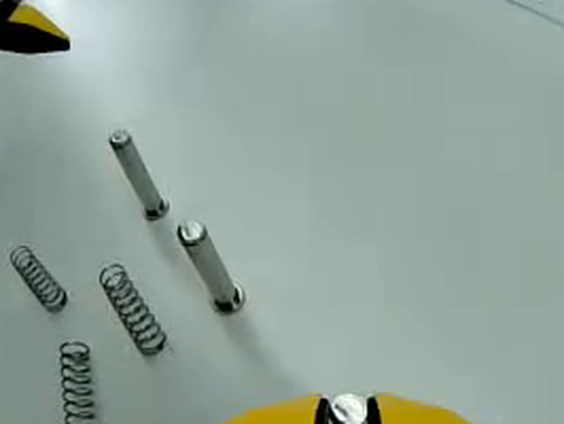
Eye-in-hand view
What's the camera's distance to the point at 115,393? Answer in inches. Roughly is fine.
About 8 in.
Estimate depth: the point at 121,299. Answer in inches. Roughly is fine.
About 9 in.
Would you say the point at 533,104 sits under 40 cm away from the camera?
Yes.
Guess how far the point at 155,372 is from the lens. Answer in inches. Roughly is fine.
About 8 in.
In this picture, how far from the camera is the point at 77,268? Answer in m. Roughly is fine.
About 0.25 m.
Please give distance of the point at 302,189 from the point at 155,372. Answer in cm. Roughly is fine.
About 13 cm.
